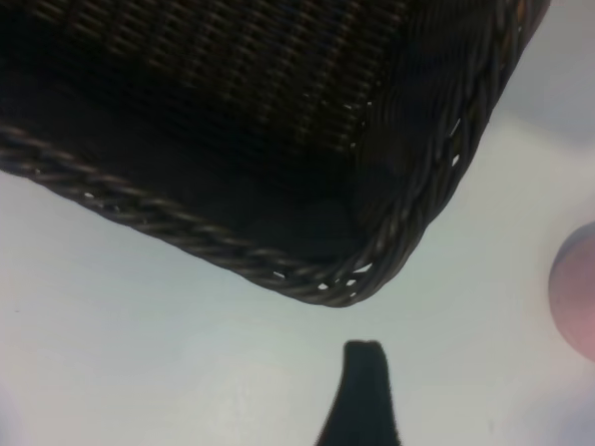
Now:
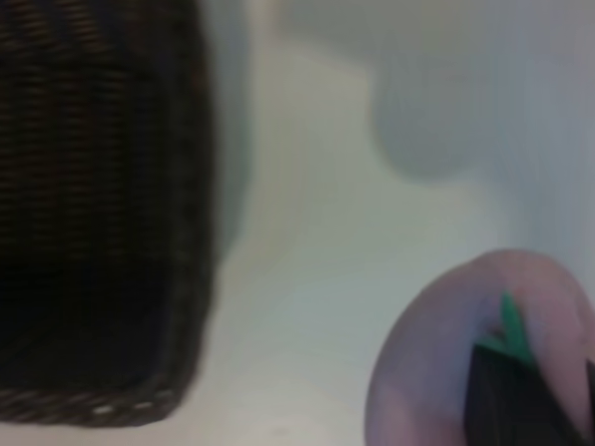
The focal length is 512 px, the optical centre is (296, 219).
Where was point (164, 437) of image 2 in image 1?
[290, 368]
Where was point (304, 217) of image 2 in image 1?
[523, 208]
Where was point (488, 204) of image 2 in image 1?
out of view
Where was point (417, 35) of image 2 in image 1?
out of view
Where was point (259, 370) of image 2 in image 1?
[413, 344]
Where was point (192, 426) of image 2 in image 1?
[322, 370]
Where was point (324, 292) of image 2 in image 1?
[513, 293]
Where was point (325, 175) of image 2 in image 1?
[564, 173]
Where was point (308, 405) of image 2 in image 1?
[448, 399]
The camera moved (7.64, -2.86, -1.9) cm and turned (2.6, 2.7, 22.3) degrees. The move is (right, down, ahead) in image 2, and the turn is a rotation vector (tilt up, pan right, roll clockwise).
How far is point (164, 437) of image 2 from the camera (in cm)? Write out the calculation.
Same point in image 1: (290, 368)
Lens distortion: small
Without the rotation = (290, 368) rotated by (-2.6, -2.7, -22.3) degrees = (328, 388)
Parallax in x = 328 - 164 = 164 px
Pixels from centre = 328 - 296 = 32 px
Depth = (focal length × move right - pixels from centre × move ahead) / parallax = (512 × 7.64 - 32 × (-1.9)) / 164 = (3911.68 - (-60.8)) / 164 = 3972.48 / 164 = 24.2 cm
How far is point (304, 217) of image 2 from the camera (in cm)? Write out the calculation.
Same point in image 1: (523, 208)
Lens distortion: small
Without the rotation = (523, 208) rotated by (-2.6, -2.7, -22.3) degrees = (478, 152)
Parallax in x = 478 - 304 = 174 px
Pixels from centre = 478 - 296 = 182 px
Depth = (focal length × move right - pixels from centre × move ahead) / parallax = (512 × 7.64 - 182 × (-1.9)) / 174 = (3911.68 - (-345.8)) / 174 = 4257.48 / 174 = 24.5 cm
